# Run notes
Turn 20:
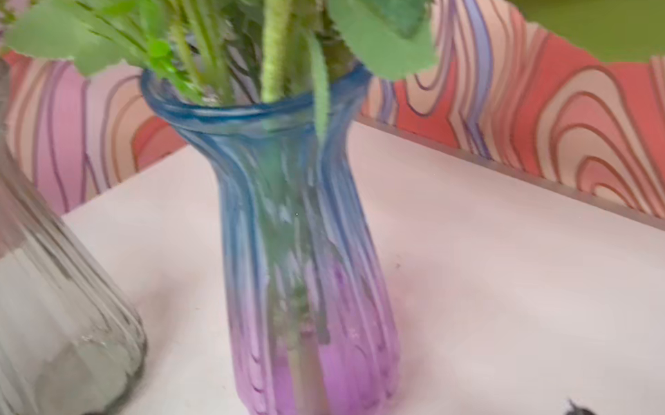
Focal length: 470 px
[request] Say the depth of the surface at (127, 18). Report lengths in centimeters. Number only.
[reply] 15.9
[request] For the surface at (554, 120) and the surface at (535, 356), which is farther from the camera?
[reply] surface at (554, 120)
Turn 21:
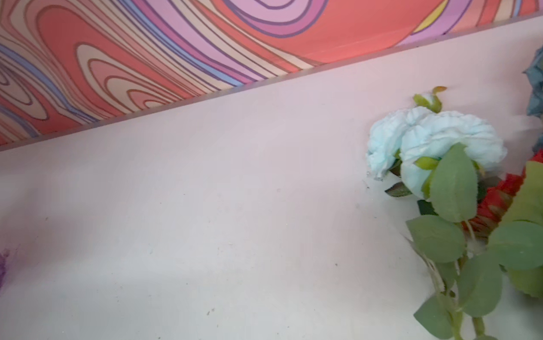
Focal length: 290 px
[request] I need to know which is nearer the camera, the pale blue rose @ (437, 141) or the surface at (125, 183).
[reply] pale blue rose @ (437, 141)
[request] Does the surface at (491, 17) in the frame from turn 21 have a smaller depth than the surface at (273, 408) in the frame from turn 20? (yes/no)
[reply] No.
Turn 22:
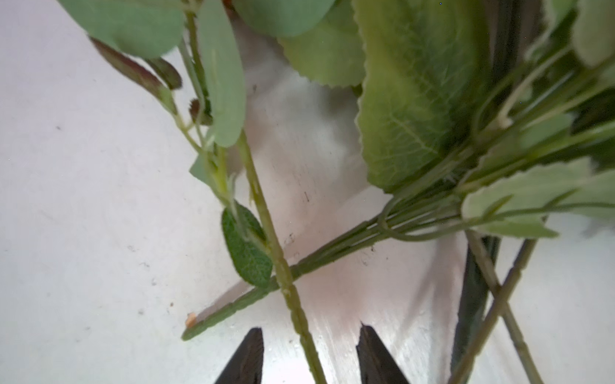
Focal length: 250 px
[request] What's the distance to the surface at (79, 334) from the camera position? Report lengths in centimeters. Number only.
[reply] 12.8
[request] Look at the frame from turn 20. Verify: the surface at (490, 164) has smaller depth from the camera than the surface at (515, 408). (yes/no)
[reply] No.
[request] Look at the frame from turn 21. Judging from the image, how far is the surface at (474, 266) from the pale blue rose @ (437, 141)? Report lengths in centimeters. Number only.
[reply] 8.9
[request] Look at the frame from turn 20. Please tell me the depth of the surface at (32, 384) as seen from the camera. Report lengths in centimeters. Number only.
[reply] 29.0
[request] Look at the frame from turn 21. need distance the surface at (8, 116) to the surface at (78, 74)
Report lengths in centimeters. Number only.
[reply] 20.1
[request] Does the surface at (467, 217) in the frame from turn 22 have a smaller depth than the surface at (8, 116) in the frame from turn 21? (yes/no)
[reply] Yes.
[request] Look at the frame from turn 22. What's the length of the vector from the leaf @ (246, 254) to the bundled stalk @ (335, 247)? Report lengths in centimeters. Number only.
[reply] 4.8
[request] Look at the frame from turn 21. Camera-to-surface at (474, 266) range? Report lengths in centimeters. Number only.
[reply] 17.0
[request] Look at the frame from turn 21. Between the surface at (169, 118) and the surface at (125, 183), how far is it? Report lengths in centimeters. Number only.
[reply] 11.6
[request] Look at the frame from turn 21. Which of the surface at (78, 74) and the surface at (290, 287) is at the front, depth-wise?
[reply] surface at (290, 287)
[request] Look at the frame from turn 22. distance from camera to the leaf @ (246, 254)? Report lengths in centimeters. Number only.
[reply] 9.1
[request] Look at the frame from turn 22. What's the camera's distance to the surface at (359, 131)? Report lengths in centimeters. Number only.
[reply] 7.9
